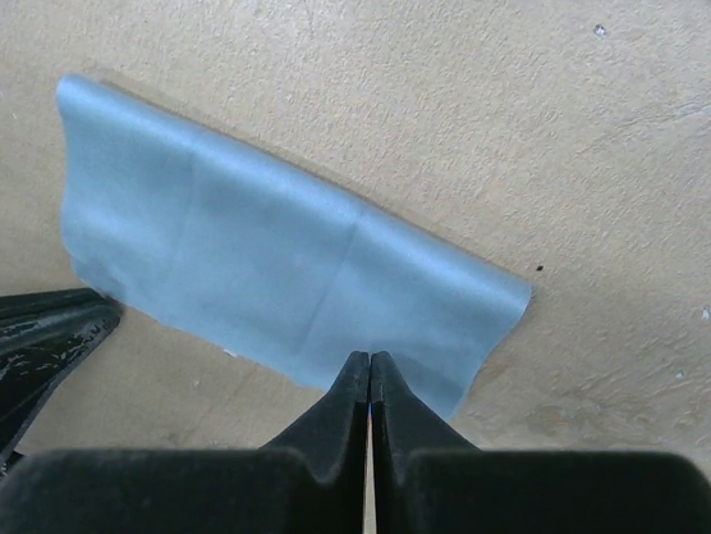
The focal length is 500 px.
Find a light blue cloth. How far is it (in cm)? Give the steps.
Position in the image: (247, 254)
Edge pixels: (68, 172), (485, 358)
Span in pixels = sqrt((485 - 68)**2 + (358 - 172)**2) = 457 px
Real span ~ 14.2 cm
Depth = focal length * real span / span in pixels = 500 * 14.2 / 457 = 15.5 cm
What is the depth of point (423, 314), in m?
0.15
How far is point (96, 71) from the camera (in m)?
0.14
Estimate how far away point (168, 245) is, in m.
0.16
